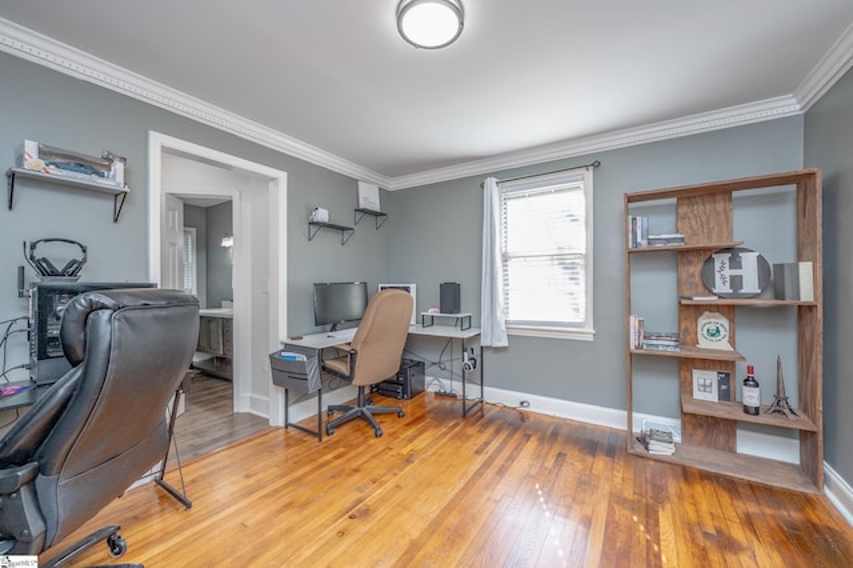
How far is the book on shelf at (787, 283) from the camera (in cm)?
216.1
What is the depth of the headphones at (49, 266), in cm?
170.2
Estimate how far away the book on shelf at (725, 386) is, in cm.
243.0
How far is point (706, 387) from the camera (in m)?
2.48
